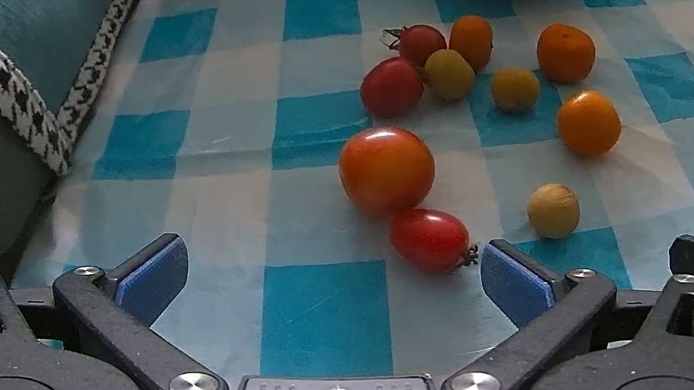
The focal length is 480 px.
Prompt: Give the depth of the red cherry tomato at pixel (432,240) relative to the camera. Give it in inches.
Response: about 7.4 inches

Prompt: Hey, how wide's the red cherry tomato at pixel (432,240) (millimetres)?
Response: about 31 millimetres

